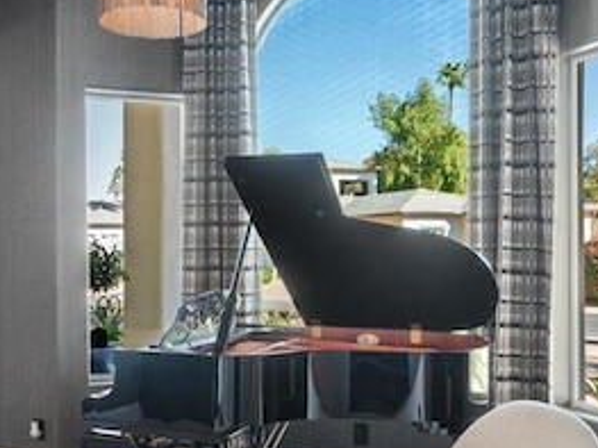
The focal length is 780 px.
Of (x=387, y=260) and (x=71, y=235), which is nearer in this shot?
(x=387, y=260)

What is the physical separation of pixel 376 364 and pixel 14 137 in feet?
8.55

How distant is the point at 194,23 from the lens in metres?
2.50

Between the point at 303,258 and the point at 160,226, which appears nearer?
the point at 303,258

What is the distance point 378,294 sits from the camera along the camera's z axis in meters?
3.84

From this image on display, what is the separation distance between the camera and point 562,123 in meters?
4.43

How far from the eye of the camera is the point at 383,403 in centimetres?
354

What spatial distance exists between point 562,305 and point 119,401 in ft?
7.71

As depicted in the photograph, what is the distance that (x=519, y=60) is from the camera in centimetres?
433

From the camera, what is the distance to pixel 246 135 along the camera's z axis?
4785mm

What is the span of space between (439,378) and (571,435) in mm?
1034

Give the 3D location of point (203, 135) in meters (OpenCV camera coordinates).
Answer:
(-0.60, -0.54, 4.82)

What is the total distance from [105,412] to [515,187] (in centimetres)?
235

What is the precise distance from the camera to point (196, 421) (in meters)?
3.45

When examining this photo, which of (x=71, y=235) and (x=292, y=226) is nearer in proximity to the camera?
(x=292, y=226)

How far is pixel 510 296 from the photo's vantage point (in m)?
4.26

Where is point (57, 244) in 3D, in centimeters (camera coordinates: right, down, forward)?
(-144, 12, 451)

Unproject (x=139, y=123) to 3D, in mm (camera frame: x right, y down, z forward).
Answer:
(-1059, -664, 5120)

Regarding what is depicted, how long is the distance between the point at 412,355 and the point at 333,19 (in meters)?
2.34

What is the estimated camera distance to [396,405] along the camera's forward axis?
11.6 ft

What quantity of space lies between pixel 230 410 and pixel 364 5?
2664 mm
